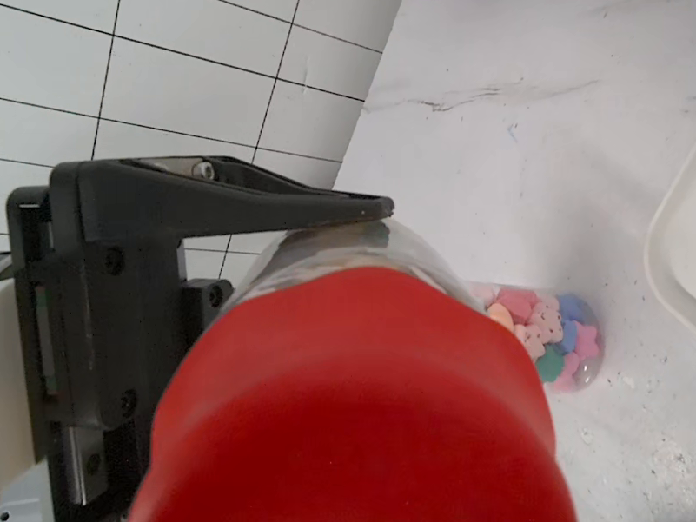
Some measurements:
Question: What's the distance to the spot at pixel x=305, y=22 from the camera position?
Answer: About 0.643 m

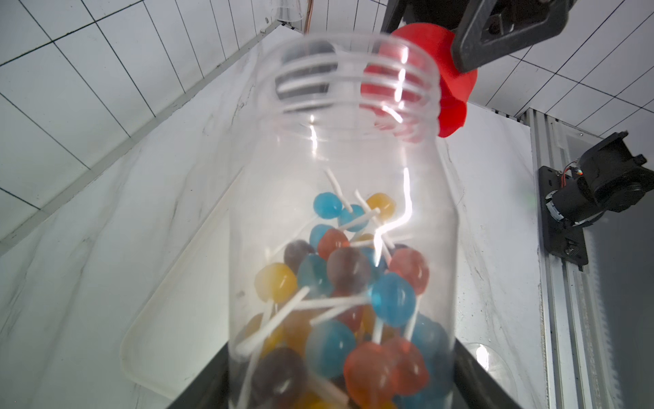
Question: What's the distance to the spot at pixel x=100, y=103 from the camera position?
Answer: About 0.345 m

